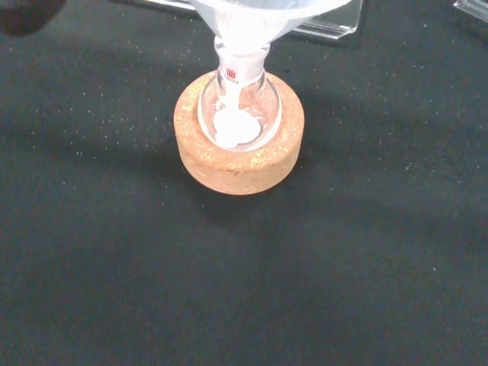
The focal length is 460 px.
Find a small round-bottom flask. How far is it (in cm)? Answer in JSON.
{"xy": [239, 103], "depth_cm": 25.5}
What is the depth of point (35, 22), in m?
0.353
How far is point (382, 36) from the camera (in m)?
0.360
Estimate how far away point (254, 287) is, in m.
0.260
